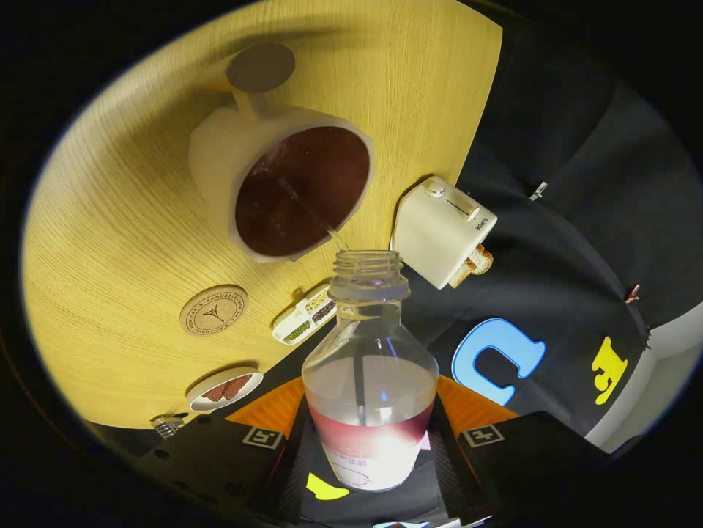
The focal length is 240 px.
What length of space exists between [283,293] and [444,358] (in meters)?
0.520

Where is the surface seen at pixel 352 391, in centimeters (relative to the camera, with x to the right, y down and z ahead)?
(-0.1, 5.7, 8.2)

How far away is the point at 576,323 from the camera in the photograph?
57.0 centimetres

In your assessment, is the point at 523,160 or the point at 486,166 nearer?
the point at 523,160

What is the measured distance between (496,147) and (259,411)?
1157 millimetres

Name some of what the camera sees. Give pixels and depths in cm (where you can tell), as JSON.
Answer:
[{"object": "white cup", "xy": [280, 187], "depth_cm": 16.3}, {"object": "wooden table", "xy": [119, 220]}, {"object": "clear open bottle", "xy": [370, 367]}, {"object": "round cork coaster", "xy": [213, 310], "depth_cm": 24.7}, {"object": "cream toaster", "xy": [443, 231], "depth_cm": 37.7}]

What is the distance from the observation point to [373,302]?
0.090 metres

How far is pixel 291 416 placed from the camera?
8.7 cm

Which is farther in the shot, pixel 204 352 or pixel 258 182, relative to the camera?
pixel 204 352

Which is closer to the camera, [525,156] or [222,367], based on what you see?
[222,367]

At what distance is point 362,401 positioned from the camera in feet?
0.261

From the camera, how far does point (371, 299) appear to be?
8.9 cm

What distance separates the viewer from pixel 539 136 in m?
0.614

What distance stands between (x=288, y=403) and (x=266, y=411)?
1.3 centimetres

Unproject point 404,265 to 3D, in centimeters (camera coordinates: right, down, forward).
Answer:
(16.8, 0.6, 75.0)

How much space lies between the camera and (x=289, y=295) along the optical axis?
0.362 meters

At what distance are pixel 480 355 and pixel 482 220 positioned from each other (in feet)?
1.603

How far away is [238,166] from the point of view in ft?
0.239
